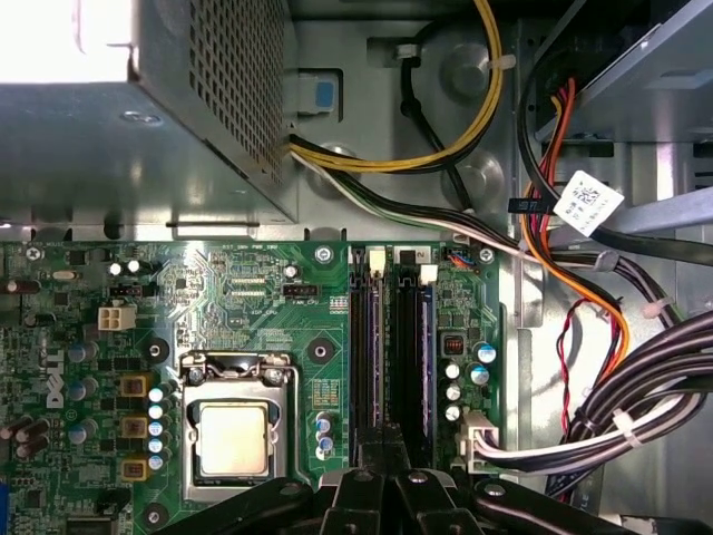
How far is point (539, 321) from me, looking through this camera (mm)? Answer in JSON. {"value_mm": 203}
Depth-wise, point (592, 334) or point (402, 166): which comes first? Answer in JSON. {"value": "point (402, 166)"}
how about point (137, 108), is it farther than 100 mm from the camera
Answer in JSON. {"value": false}
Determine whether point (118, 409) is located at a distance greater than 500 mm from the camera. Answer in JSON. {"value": false}
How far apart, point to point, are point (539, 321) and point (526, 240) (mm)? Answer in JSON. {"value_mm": 47}
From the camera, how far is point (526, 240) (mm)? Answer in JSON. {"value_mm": 177}
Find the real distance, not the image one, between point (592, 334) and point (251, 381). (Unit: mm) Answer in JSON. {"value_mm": 160}
